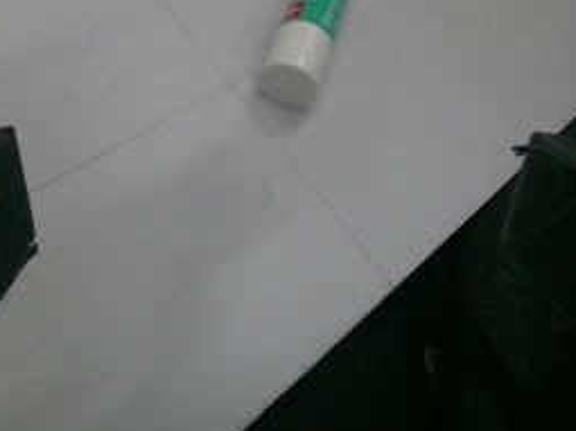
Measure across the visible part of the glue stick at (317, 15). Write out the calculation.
Physical span ≈ 2.2 cm
Edges: (290, 5), (338, 24)
Span in the image = √((338 - 290)² + (24 - 5)²) = 52 px
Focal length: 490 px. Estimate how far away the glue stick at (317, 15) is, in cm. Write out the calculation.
Depth = focal length × physical span / span in the image = 490 × 2.2 / 52 = 20.7 cm
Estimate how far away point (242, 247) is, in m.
0.184
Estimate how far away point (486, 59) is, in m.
0.262
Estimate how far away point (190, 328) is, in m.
0.168
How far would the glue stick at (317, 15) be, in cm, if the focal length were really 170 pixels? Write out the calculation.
Depth = focal length × physical span / span in the image = 170 × 2.2 / 52 = 7.2 cm
